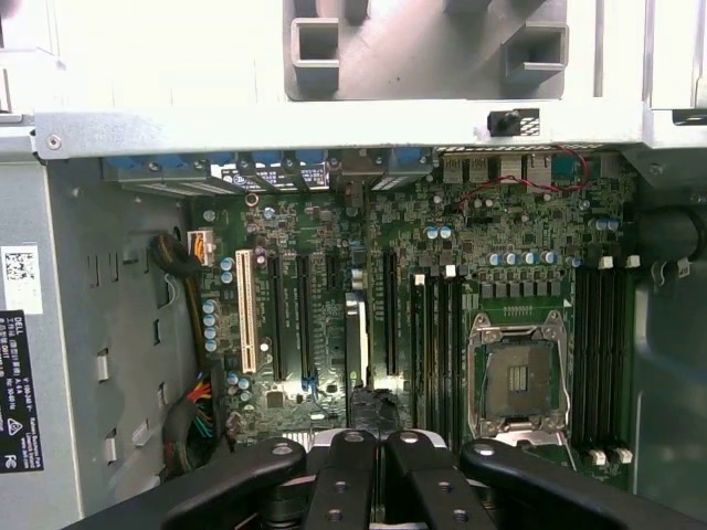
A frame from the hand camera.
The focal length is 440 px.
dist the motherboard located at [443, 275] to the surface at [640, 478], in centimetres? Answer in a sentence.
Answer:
In the real scene, the motherboard located at [443, 275] and the surface at [640, 478] are separated by 22.2 cm, point to point.
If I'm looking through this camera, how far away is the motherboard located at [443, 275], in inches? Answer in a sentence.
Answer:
In this image, the depth of the motherboard located at [443, 275] is roughly 12.1 in.
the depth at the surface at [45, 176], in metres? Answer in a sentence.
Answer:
From the viewpoint of this photo, the surface at [45, 176] is 0.159 m away.
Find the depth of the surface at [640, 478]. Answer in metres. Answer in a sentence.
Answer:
The estimated depth of the surface at [640, 478] from the camera is 0.329 m.
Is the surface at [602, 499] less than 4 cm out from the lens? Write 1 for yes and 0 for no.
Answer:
0
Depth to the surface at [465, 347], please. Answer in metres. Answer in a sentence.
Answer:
The distance from the camera to the surface at [465, 347] is 0.321 m.
